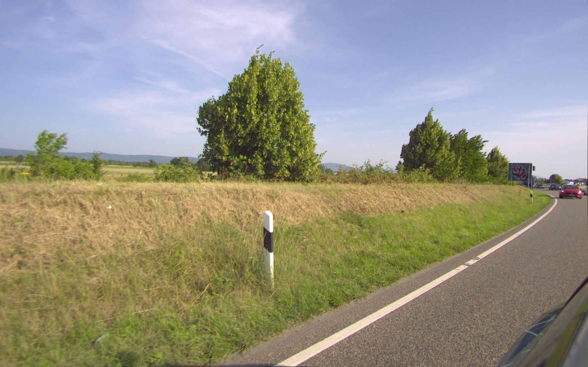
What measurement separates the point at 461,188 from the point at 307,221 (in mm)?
11799

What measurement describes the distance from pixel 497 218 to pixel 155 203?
38.0 feet

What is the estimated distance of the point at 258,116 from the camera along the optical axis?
371 inches

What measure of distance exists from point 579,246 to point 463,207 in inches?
172

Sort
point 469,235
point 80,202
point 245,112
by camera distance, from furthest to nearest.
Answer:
1. point 245,112
2. point 469,235
3. point 80,202

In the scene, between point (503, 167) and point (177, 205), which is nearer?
point (177, 205)

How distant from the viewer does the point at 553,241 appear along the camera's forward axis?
7.80 metres

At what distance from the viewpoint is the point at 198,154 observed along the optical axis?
10.4m

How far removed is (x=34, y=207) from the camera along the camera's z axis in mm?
3601

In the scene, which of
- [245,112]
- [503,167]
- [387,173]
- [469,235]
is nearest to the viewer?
[469,235]

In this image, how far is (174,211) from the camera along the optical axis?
4452mm

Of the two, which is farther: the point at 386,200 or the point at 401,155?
the point at 401,155

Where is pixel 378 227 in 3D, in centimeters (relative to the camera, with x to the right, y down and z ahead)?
(202, 103, 692)

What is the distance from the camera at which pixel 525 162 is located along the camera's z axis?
39692 millimetres

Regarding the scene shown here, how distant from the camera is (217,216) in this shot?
480 centimetres

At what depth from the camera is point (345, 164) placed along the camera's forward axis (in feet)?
44.3

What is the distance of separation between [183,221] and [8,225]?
6.10ft

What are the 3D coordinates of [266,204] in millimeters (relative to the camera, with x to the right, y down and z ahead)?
(-435, 433, 5642)

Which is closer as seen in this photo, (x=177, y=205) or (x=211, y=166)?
(x=177, y=205)

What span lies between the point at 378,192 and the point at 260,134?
3.81m

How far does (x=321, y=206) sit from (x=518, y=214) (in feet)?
36.5

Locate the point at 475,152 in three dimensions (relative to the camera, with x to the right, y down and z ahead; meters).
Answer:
(17.52, -2.53, 28.79)

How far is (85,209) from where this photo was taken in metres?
3.86
